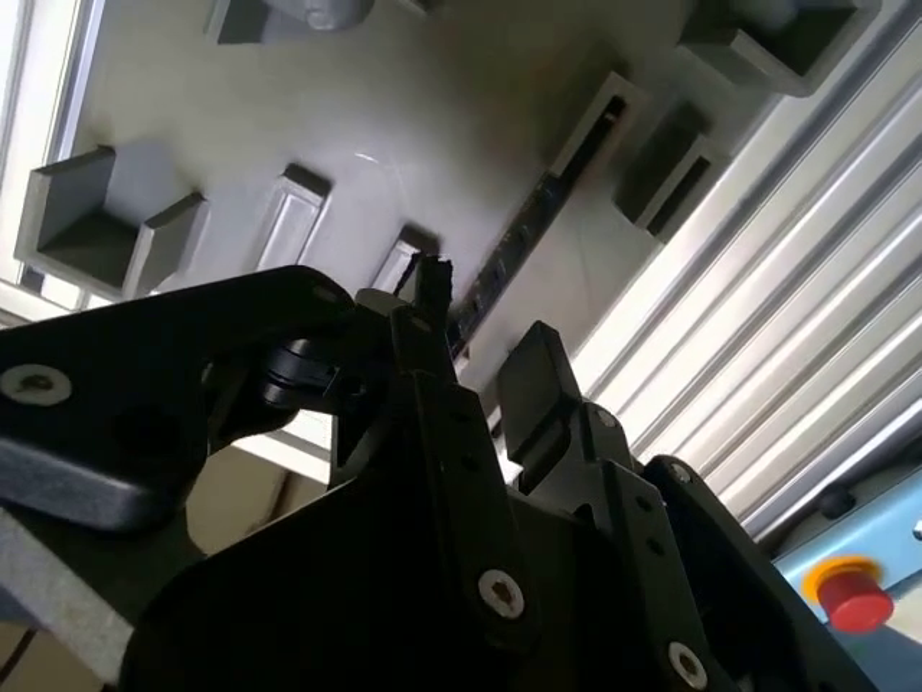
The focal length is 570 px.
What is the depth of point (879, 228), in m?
0.227
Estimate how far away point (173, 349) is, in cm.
7.8
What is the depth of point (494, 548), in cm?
6.9
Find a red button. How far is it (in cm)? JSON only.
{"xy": [856, 604], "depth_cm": 26.3}
